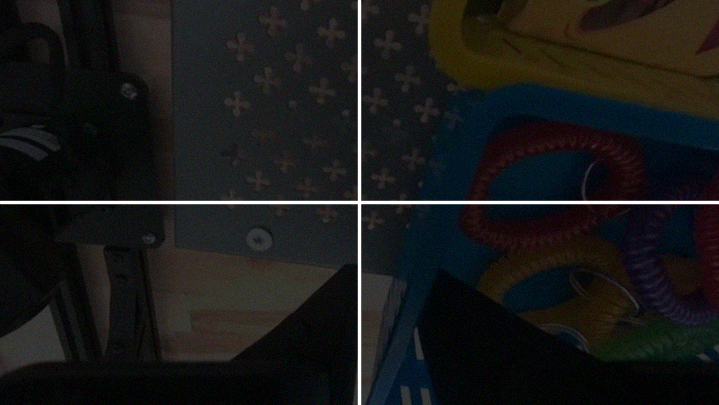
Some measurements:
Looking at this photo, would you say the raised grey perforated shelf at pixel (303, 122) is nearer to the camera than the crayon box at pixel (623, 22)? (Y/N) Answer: N
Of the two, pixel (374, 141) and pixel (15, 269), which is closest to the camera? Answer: Pixel (374, 141).
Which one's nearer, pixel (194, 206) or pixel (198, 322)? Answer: It looks like pixel (194, 206) is nearer.
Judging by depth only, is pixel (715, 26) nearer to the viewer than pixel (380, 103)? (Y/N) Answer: Y
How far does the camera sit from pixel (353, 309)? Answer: Pixel (353, 309) sits about 3.0 inches away.
